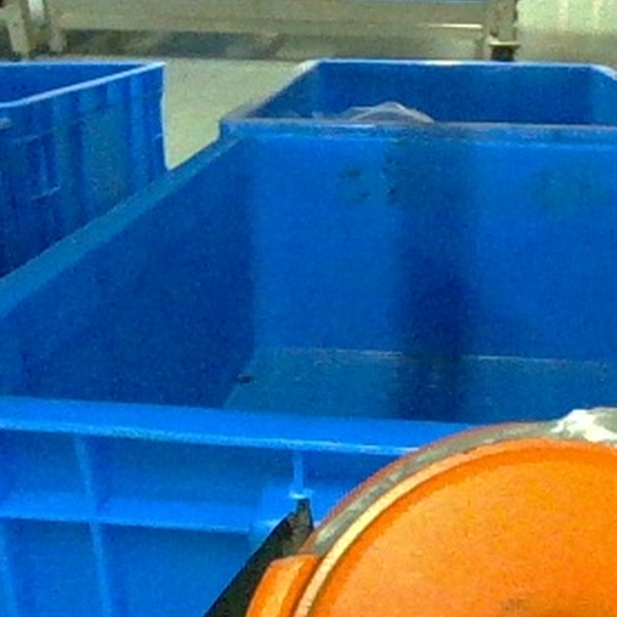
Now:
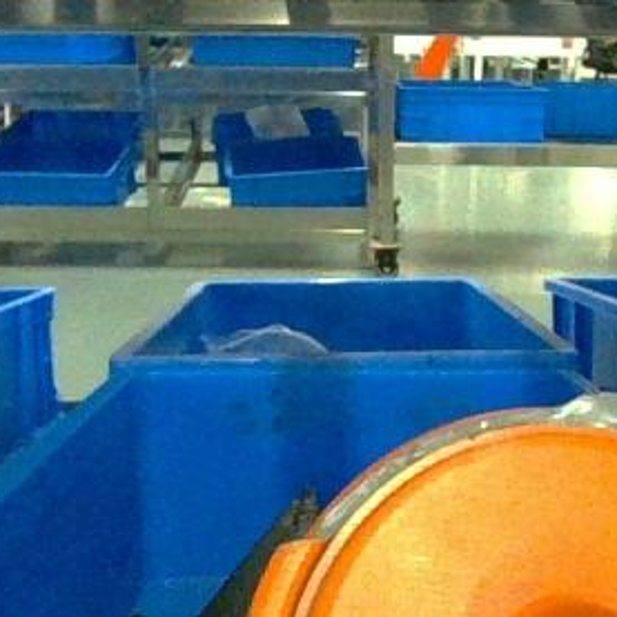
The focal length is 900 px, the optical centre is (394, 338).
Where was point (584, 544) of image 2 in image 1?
moved
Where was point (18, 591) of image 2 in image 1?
[132, 329]
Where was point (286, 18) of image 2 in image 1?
out of view
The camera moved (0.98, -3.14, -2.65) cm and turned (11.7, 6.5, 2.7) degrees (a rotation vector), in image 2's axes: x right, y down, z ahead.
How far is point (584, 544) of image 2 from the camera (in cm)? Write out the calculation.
Match in image 1: it moved, so can't triangulate
Estimated depth ≈ 6.2 cm
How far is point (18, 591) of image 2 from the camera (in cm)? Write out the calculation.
Match in image 1: (132, 329)
Lens distortion: small
Without the rotation = (132, 329) rotated by (-11.7, -6.5, -2.7) degrees = (14, 534)
Parallax in y = 534 - 591 = -57 px
Pixels from centre = 534 - 338 = 196 px
Depth = (focal length * move down - pixels from centre * move ahead) / parallax = (900 * (-3.14) - 196 * (-2.65)) / (-57) = (-2826 - (-519.4)) / (-57) = -2306.6 / (-57) = 40.5 cm
